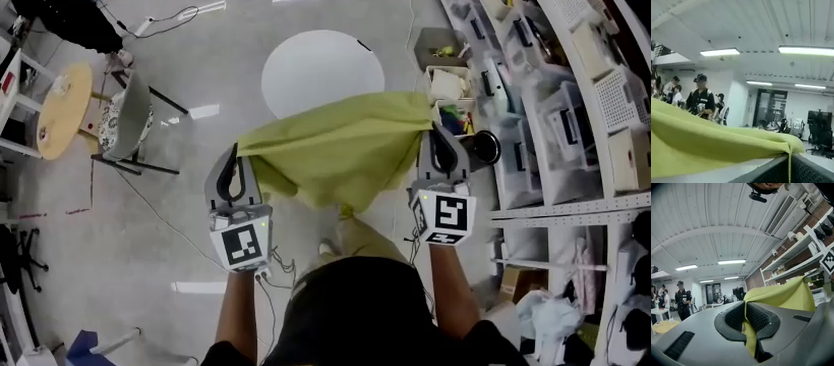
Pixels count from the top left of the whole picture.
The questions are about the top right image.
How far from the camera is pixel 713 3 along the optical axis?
199.1cm

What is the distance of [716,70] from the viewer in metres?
5.68

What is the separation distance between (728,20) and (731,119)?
12.711ft

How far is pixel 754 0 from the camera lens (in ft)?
5.50

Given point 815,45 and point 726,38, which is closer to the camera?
point 815,45

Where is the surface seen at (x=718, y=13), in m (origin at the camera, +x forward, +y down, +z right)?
(2.205, -1.458, -0.535)

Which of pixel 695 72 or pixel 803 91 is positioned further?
pixel 695 72

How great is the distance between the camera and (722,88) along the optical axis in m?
5.30

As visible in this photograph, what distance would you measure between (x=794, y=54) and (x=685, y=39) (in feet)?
10.14

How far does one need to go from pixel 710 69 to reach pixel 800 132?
4758 mm

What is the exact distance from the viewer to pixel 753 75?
5396 mm

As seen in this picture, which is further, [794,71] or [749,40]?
[794,71]

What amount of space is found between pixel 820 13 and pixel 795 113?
418.1cm

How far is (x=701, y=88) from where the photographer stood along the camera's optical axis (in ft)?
7.09

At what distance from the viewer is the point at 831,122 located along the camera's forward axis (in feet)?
13.04

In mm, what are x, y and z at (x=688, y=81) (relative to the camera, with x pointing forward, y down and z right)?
(6280, -485, -2676)

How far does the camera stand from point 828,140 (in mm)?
2454
